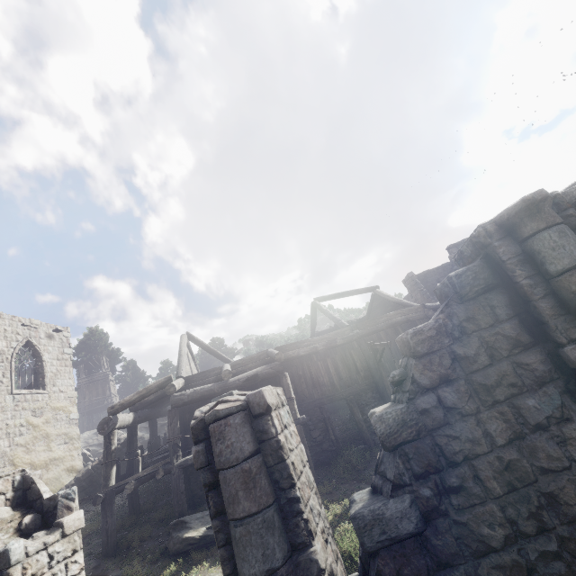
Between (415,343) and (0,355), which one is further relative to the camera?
(0,355)

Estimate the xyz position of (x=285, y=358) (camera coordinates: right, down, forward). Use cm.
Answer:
(-11, 354, 1441)

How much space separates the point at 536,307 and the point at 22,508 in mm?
9700

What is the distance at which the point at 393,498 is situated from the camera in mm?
3863

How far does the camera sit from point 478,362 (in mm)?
4145

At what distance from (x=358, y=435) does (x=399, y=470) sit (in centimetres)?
1321

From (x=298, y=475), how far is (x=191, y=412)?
10.3m

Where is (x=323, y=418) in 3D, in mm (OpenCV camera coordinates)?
(1685, 6206, 13648)

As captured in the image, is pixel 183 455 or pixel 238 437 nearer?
pixel 238 437

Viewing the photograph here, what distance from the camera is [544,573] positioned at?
3373mm

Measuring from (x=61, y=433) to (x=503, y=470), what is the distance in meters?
21.0

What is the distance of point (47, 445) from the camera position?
15.3m

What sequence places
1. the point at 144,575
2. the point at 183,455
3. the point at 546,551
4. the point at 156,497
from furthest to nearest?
1. the point at 156,497
2. the point at 183,455
3. the point at 144,575
4. the point at 546,551

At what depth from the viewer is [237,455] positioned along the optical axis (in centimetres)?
392

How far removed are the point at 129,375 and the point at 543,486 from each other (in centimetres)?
6116

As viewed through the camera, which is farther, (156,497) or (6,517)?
(156,497)

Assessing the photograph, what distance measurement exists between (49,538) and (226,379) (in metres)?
6.92

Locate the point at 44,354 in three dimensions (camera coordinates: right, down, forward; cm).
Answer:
(-1465, 398, 1733)

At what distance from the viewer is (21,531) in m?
5.28

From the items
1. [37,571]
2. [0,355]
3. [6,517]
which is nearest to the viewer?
[37,571]

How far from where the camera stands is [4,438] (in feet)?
44.5

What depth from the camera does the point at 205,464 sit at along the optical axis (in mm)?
4191

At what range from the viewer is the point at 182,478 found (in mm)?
10234
